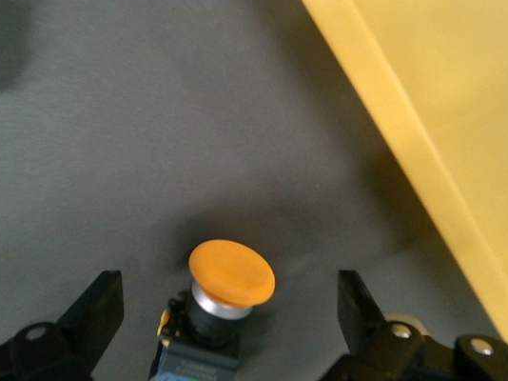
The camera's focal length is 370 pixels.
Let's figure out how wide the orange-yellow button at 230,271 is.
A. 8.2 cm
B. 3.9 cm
B
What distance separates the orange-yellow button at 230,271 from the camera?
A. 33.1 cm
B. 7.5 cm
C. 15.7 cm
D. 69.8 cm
C
